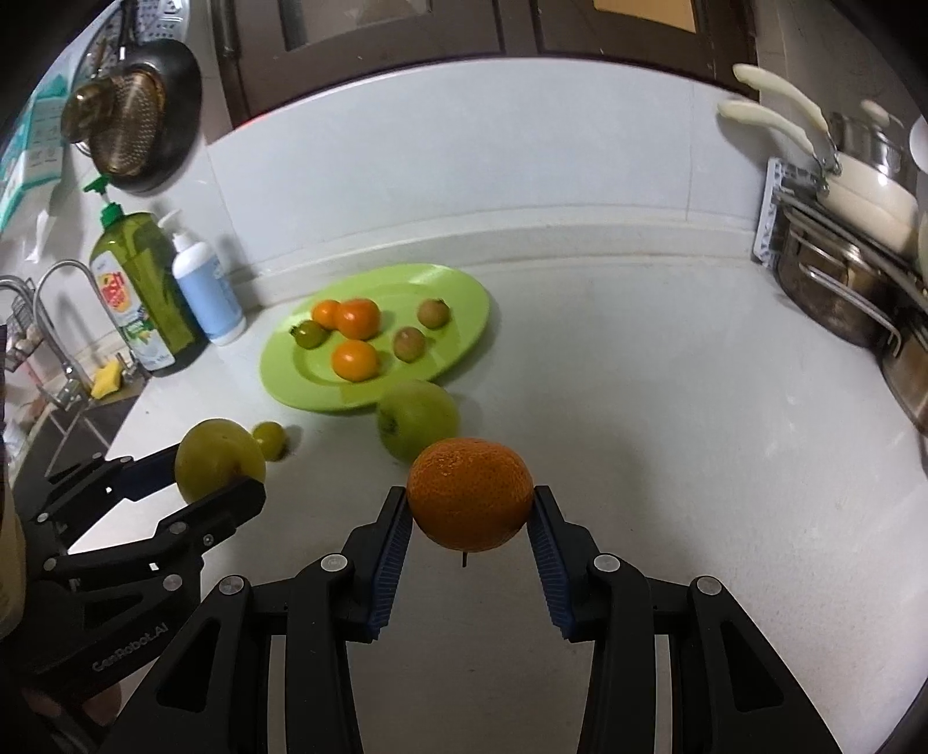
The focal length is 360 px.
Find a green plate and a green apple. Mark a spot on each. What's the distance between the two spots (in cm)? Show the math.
Green plate: pixel (297, 378), depth ≈ 27.7 cm
Green apple: pixel (417, 414), depth ≈ 19.0 cm
Gap in the image plane ≈ 11.9 cm
Depth gap = 27.7 - 19.0 = 8.7 cm
Straight-line distance = √(gap in the image plane² + depth gap²) = √(11.9² + 8.7²) = 14.7 cm
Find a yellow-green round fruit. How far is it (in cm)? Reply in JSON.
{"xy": [217, 451], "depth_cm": 12.4}
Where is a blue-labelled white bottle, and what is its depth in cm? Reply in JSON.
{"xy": [207, 292], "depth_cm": 31.8}
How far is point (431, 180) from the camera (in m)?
0.34
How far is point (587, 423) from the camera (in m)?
0.22
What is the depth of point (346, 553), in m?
0.08
